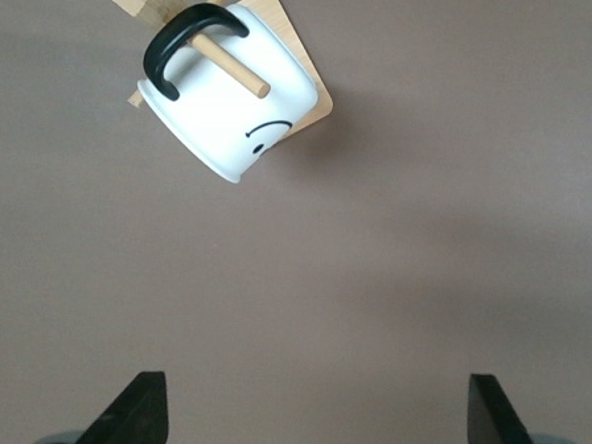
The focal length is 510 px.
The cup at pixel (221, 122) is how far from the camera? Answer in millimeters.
316
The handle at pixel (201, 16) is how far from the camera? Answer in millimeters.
285
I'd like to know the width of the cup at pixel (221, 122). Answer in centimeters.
9.6
